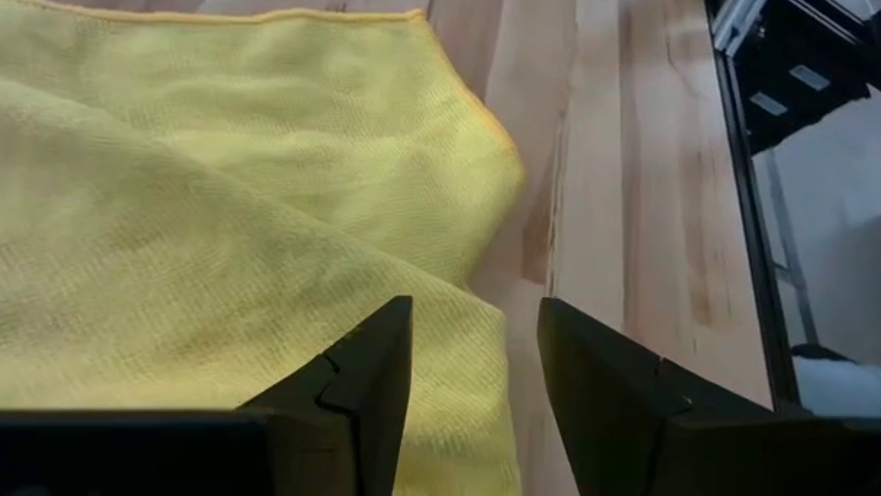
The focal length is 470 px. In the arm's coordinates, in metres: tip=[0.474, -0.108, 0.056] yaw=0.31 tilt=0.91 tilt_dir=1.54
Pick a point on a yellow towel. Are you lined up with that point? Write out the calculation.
Yellow towel: pixel (249, 170)
Going straight down, the gripper lands at: (414, 366)
Gap right in the image ~ -0.061 m
Gap up in the image ~ 0.069 m
Image right, in the arm's axes = (cos(yaw), sin(yaw)) = (cos(0.31), sin(0.31)) = (0.952, 0.305)
Image up, in the arm's axes = (-sin(yaw), cos(yaw)) = (-0.305, 0.952)
Move = gap right * image right + gap up * image up = -0.061 * (0.952, 0.305) + 0.069 * (-0.305, 0.952) = (-0.079, 0.047) m
Target = tip + move = (0.474, -0.108) + (-0.079, 0.047) = (0.395, -0.061) m
Length of the move = sqrt((-0.079)**2 + 0.047**2) = 0.092 m
Lined up (within 0.02 m)? 0.092 >= 0.02, so no
